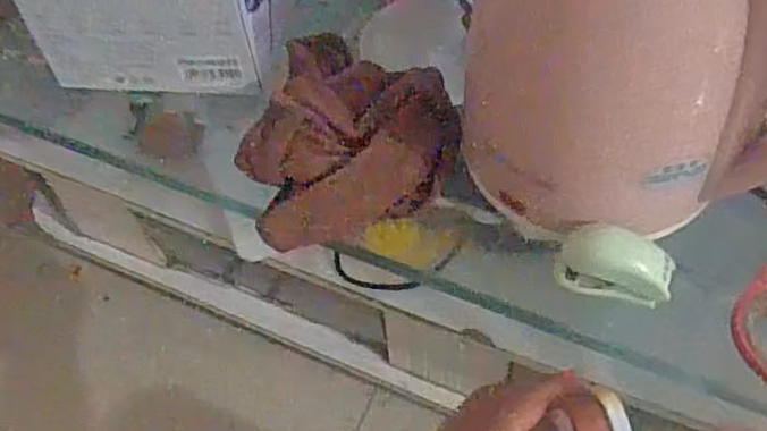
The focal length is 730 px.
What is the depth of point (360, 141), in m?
0.455
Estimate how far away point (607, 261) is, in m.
0.393
